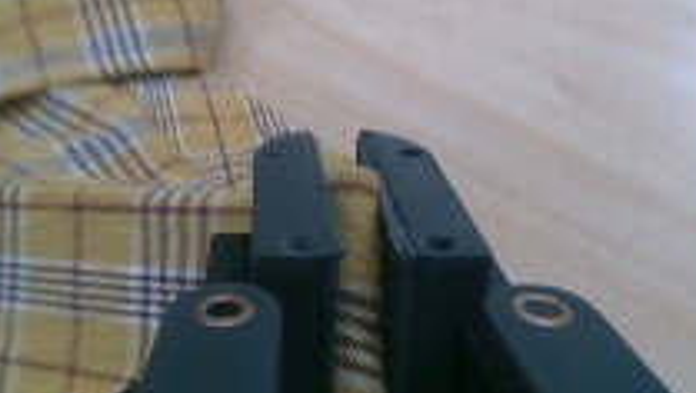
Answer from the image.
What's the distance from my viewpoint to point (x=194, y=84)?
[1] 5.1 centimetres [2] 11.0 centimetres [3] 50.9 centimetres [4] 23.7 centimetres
[4] 23.7 centimetres
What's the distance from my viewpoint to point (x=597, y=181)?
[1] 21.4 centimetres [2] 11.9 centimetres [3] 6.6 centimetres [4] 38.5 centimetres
[1] 21.4 centimetres
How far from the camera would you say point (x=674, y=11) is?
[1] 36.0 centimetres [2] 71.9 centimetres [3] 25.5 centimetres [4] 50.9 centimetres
[3] 25.5 centimetres
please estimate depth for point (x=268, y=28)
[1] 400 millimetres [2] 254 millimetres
[2] 254 millimetres
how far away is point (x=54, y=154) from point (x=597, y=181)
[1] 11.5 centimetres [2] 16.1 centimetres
[2] 16.1 centimetres
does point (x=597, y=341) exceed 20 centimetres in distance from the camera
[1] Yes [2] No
[2] No
